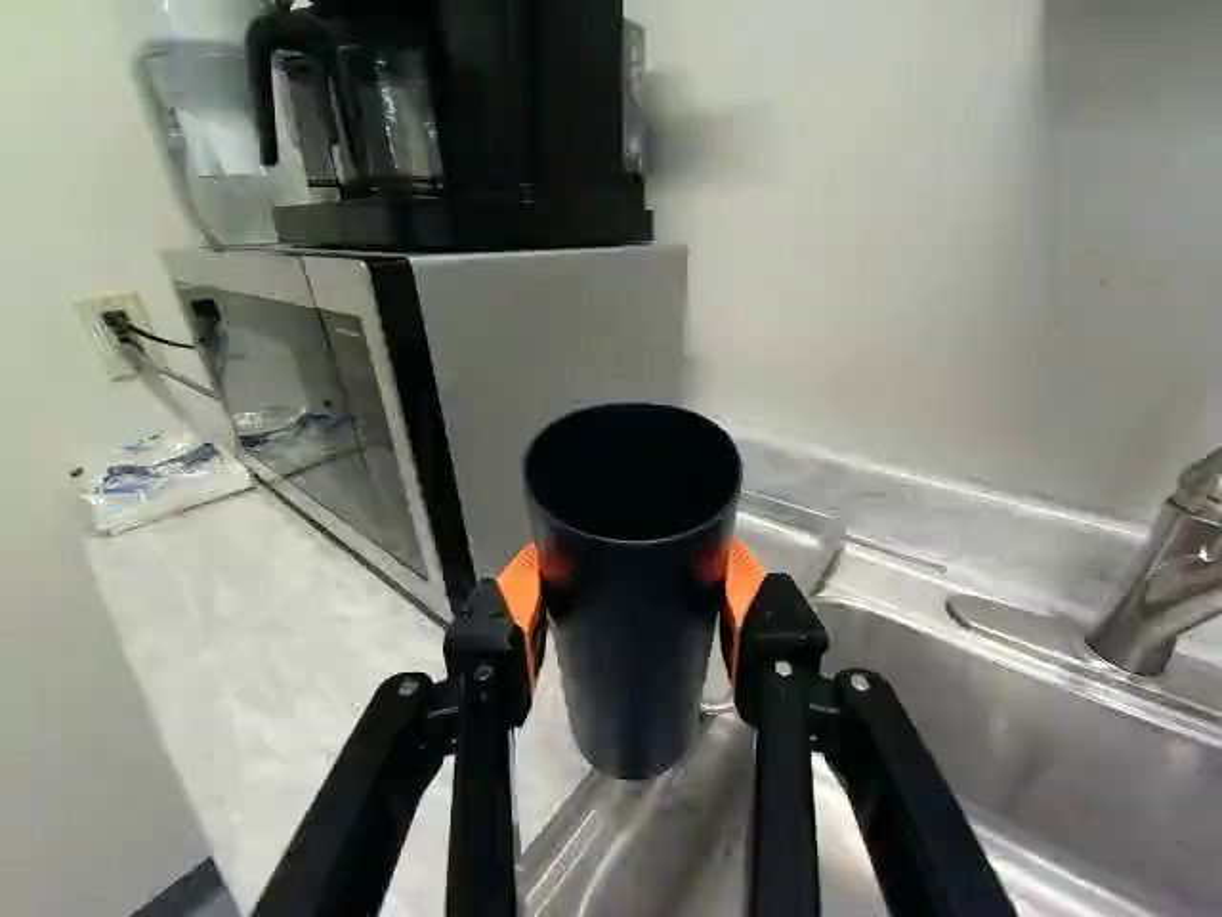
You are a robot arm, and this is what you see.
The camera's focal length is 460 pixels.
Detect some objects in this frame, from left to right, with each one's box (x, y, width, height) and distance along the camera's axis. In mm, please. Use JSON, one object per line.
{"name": "clear plastic bag", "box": [82, 432, 168, 101], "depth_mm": 627}
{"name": "black power plug", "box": [101, 309, 94, 41], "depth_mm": 605}
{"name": "clear plastic container", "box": [124, 0, 185, 248], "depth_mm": 401}
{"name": "silver microwave", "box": [164, 245, 523, 376], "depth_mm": 308}
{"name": "black coffee maker", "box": [246, 0, 407, 250], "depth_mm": 413}
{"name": "stainless steel sink", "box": [519, 525, 703, 392], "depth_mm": 386}

